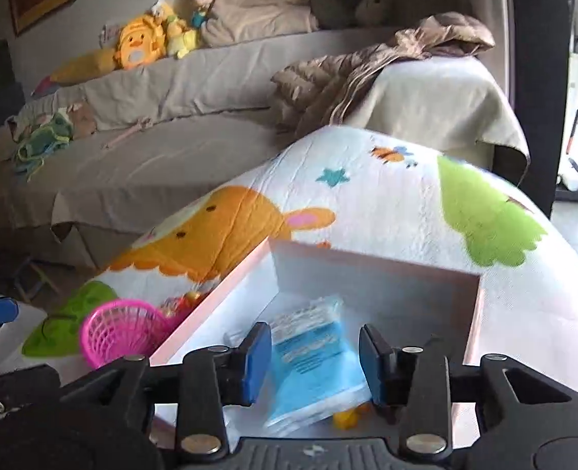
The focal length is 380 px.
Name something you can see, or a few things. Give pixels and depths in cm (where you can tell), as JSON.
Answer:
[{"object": "covered sofa", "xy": [155, 152], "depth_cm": 113.0}, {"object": "white table", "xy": [20, 329]}, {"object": "shallow pink cardboard box", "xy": [375, 272], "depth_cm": 31.0}, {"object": "pink plastic basket", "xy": [119, 331], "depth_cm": 30.1}, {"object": "brown jacket", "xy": [375, 70], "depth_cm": 74.3}, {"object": "cartoon quilt", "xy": [360, 203], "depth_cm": 49.2}]

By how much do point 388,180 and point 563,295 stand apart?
0.934 ft

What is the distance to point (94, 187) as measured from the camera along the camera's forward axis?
109.0 cm

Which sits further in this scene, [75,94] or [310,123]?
[75,94]

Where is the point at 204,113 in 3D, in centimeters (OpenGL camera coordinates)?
(-35.3, 49.8, -149.8)

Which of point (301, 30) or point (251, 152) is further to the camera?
point (301, 30)

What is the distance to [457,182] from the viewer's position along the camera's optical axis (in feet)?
1.633

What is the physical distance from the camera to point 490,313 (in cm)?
30.9

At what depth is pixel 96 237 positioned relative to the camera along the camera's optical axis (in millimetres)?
1210

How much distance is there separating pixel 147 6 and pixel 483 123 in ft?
5.445

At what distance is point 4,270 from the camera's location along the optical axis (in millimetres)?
1207

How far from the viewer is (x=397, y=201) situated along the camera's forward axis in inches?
18.95

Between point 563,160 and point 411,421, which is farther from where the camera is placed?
point 563,160

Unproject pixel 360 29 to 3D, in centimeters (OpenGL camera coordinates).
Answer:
(24.7, 73.4, -120.7)

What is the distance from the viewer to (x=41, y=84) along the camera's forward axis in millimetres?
1763

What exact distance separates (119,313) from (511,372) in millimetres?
312

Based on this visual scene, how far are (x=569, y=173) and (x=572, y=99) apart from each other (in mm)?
388

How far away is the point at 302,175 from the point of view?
1.809 feet
